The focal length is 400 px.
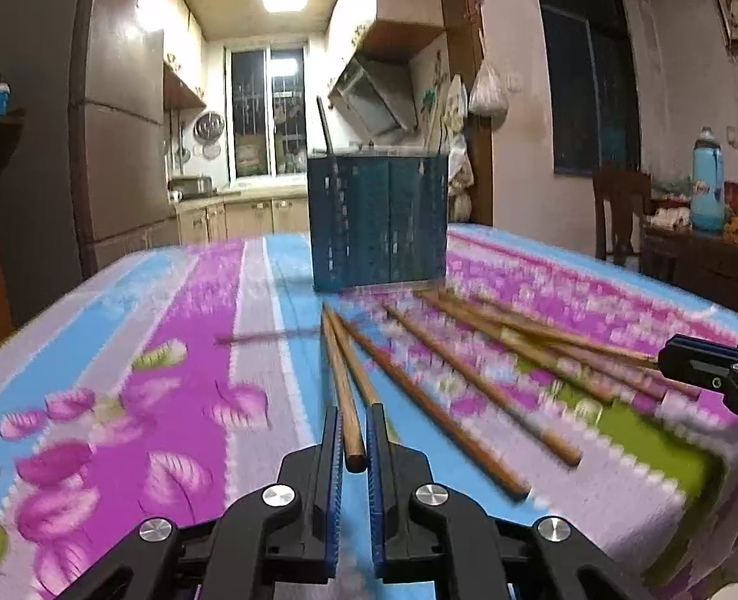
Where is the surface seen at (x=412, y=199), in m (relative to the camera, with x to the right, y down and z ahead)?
(0.044, -0.100, 0.388)

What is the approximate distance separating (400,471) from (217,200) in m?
3.09

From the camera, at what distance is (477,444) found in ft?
0.55

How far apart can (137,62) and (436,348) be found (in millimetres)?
1243

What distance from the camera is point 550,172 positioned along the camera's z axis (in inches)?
66.93

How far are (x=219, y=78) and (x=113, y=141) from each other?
288.6 centimetres

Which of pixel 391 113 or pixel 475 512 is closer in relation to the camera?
pixel 475 512

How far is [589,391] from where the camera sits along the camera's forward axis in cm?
20.5

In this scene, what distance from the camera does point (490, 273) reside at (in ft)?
1.55

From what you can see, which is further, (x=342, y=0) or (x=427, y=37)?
(x=342, y=0)

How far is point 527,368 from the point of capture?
0.790 ft

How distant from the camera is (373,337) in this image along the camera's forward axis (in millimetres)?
297

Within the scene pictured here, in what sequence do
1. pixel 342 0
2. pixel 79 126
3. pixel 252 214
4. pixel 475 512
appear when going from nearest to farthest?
pixel 475 512 < pixel 79 126 < pixel 342 0 < pixel 252 214

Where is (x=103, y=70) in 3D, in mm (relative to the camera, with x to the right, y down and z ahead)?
(-662, -593, 728)

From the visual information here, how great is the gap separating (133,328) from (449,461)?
0.30m

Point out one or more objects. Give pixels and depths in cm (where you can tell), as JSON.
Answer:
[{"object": "utensil holder", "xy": [378, 223], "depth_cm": 38.8}, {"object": "tablecloth", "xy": [145, 389], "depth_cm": 21.8}, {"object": "wooden chopstick", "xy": [340, 376]}]

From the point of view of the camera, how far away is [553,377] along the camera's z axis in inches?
8.94

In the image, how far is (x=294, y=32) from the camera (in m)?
3.09
